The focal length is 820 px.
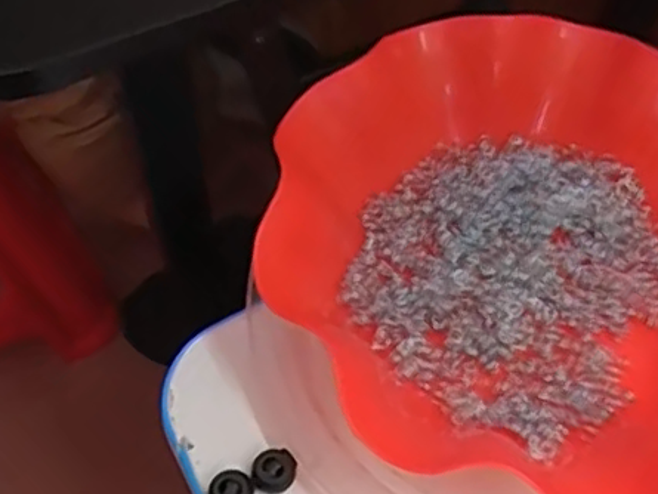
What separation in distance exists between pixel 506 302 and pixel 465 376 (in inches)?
1.48

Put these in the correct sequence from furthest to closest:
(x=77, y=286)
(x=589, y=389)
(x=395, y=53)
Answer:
(x=77, y=286) > (x=395, y=53) > (x=589, y=389)

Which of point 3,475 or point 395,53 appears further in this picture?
point 3,475

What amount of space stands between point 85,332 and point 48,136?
0.371 m

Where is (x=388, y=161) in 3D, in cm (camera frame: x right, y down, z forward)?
(2.9, -4.1, 39.7)

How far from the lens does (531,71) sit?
39.8 cm

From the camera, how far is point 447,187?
0.401 metres

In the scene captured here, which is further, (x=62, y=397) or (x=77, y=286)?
(x=62, y=397)

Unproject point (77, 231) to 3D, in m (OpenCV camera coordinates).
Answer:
(-0.278, -0.017, 0.922)

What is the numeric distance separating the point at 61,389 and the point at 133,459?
0.158 meters

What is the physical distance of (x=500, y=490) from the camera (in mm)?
343

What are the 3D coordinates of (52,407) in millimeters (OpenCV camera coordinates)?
(-364, 211, 1099)

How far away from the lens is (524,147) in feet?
1.334

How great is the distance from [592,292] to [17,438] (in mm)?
925

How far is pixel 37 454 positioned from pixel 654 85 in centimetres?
98.2

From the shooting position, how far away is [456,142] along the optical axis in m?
0.409

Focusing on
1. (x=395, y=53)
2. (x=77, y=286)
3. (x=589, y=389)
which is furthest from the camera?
(x=77, y=286)

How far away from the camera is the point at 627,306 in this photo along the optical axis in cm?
37.2

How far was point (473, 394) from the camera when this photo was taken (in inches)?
13.86

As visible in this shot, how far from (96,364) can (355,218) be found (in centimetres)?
79.4

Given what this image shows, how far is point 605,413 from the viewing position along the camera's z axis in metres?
0.339

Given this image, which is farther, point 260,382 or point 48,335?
point 48,335

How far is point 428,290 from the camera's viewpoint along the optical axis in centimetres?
37.2
